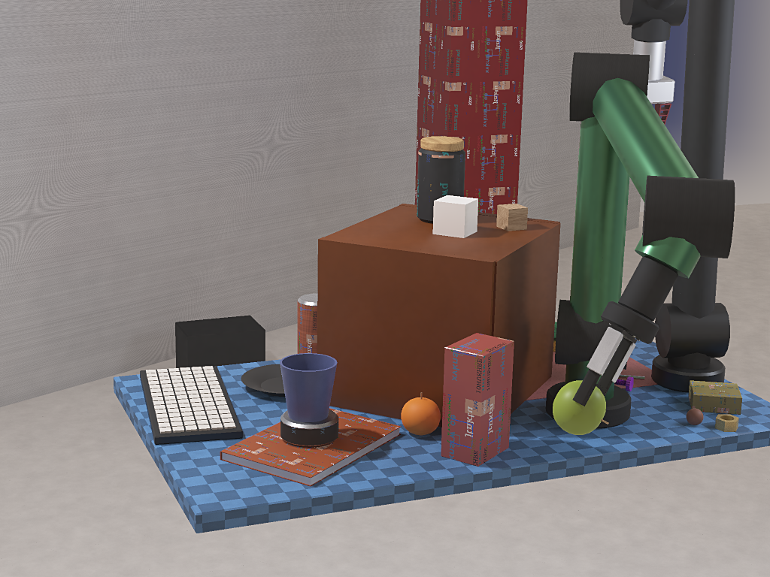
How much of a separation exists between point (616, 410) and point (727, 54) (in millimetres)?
602

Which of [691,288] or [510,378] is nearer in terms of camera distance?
[510,378]

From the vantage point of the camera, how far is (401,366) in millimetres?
2001

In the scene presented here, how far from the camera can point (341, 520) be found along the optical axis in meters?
3.601

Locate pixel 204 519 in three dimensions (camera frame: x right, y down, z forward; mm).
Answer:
(-235, 301, 1692)

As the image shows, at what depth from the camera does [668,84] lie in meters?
2.428

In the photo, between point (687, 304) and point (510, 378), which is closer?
point (510, 378)

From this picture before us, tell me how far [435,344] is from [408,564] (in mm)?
1527

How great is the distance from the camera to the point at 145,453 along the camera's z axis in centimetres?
402.6

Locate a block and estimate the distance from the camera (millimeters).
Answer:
[455,216], 2040 millimeters

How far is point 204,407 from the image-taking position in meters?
2.015

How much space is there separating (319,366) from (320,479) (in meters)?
0.192

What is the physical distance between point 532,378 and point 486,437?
0.300 meters

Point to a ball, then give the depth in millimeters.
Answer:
[695,416], 2015 millimeters

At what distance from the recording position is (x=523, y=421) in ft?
6.654

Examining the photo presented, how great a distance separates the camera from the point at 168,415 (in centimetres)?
198.5

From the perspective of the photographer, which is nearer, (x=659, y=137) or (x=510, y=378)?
(x=659, y=137)

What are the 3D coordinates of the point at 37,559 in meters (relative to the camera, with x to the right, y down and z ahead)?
(-0.894, 0.697, 3.342)

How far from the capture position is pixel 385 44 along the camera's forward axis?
17.862 ft
